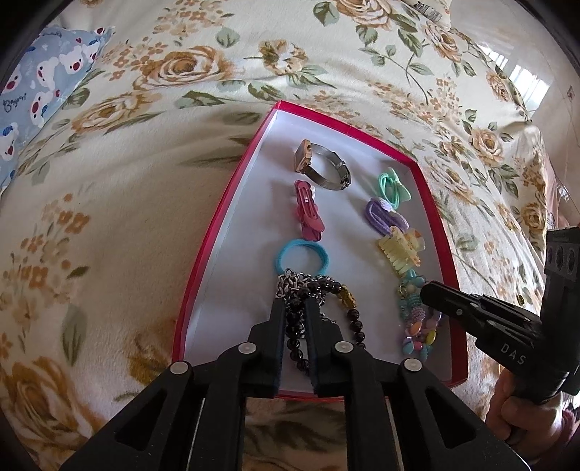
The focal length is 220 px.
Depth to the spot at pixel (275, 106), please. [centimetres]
24.8 cm
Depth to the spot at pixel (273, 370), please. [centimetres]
6.7 cm
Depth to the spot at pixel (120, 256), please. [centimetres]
14.4 cm
